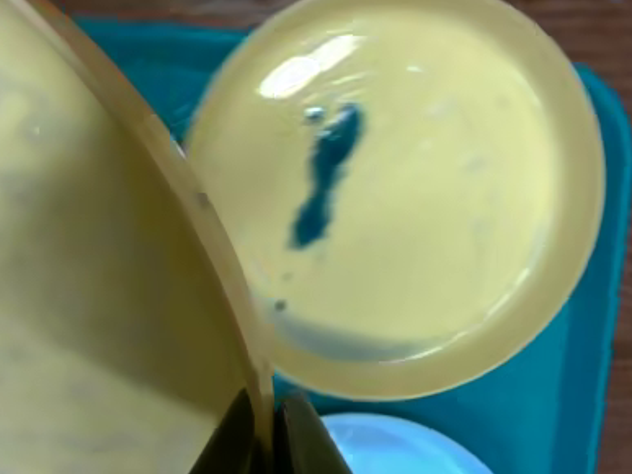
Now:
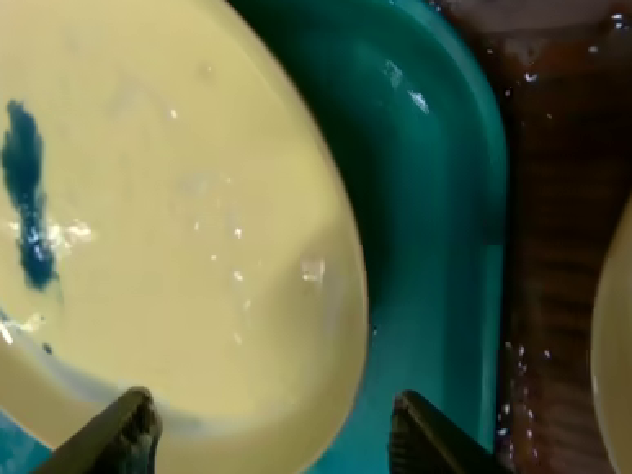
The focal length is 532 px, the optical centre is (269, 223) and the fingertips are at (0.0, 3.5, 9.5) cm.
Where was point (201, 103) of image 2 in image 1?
[493, 119]
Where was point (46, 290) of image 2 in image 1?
[307, 248]
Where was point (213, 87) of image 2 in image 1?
[503, 111]
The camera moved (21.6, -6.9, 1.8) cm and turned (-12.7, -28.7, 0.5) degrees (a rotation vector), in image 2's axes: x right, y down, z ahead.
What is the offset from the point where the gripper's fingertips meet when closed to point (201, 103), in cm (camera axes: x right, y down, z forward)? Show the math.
In image 1: (493, 119)
Lens distortion: small
Without the rotation = (493, 119) rotated by (12.7, 28.7, -0.5) degrees = (993, -111)
Shift in x = 993 − 201 = 792 px
Pixels from centre = 993 − 269 = 724 px
Depth = (focal length × move right − pixels from centre × move ahead) / shift = (532 × 21.6 − 724 × 1.8) / 792 = (11491.2 − 1303.2) / 792 = 10188 / 792 = 12.9 cm
Right of the camera = (x − centre x) × depth / focal length = (201 − 269) × 12.9 / 532 = -1.6 cm
Down from the camera = (y − centre y) × depth / focal length = (103 − 223) × 12.9 / 532 = -2.9 cm
Offset = (right, down, depth) − fingertips = (-1.6, -2.9, 12.9) − (0.0, 3.5, 9.5) = (-1.6, -6.4, 3.4) cm
Between the fingers? no
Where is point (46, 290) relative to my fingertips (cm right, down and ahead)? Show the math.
In image 1: (307, 248)
Lens distortion: small
Without the rotation = (307, 248) rotated by (12.7, 28.7, -0.5) degrees = (616, 118)
Shift in x = 616 − 46 = 570 px
Pixels from centre = 616 − 269 = 347 px
Depth = (focal length × move right − pixels from centre × move ahead) / shift = (532 × 21.6 − 347 × 1.8) / 570 = (11491.2 − 624.6) / 570 = 10866.6 / 570 = 19.1 cm
Right of the camera = (x − centre x) × depth / focal length = (46 − 269) × 19.1 / 532 = -8.0 cm
Down from the camera = (y − centre y) × depth / focal length = (290 − 223) × 19.1 / 532 = 2.4 cm
Offset = (right, down, depth) − fingertips = (-8.0, 2.4, 19.1) − (0.0, 3.5, 9.5) = (-8.0, -1.1, 9.6) cm
Between the fingers? no
